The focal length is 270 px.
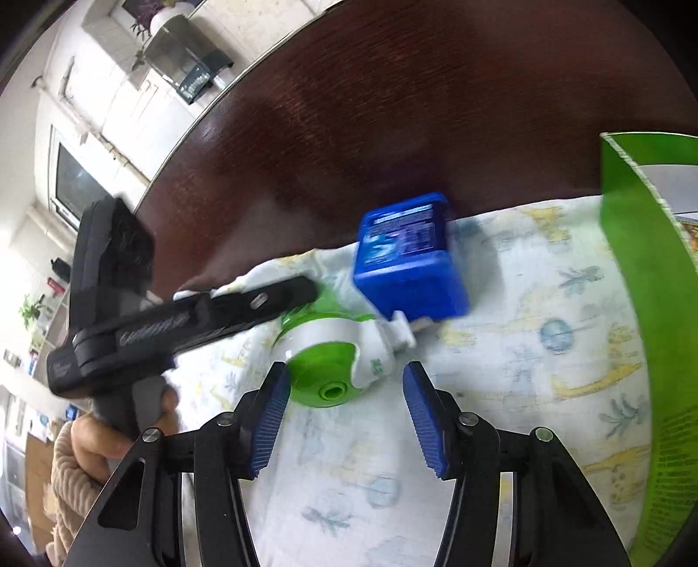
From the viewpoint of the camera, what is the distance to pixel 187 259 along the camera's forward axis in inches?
11.18

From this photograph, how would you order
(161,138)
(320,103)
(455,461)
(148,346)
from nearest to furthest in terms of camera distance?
1. (455,461)
2. (148,346)
3. (320,103)
4. (161,138)

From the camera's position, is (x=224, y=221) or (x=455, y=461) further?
(x=224, y=221)

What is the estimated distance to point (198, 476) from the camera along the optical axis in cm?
4.9

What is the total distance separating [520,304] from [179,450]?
0.563ft

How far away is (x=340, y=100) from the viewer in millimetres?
115

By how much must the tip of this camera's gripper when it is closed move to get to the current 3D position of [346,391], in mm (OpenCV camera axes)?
(-2, 13, 7)

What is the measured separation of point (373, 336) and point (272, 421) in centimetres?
6.3

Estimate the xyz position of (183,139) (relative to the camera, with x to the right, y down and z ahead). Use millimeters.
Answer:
(-121, -118, 146)

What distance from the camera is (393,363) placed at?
13.5cm

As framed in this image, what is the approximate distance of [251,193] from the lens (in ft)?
0.60

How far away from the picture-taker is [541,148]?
0.338 ft

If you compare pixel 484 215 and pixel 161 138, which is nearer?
pixel 484 215

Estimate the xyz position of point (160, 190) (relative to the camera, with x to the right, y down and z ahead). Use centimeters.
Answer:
(-17.6, -10.2, 19.4)

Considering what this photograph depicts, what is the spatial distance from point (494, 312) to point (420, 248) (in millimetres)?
60

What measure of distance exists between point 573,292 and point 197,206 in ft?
0.95

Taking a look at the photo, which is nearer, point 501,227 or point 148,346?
point 148,346

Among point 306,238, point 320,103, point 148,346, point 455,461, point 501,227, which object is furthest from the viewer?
point 306,238

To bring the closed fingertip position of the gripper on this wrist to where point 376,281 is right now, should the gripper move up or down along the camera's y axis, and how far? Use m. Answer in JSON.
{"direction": "up", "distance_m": 0.045}

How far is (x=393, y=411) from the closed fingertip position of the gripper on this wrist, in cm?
3.8

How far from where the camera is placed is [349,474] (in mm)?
130

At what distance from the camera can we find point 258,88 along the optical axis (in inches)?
4.45

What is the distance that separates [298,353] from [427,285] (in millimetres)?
70

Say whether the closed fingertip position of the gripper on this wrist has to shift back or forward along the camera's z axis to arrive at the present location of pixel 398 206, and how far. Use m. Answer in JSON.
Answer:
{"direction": "forward", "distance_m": 0.022}

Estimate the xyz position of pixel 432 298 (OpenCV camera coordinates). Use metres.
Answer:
(0.044, 0.000, 0.135)

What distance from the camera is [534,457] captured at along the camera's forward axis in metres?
0.05

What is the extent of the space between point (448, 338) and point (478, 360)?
23 millimetres
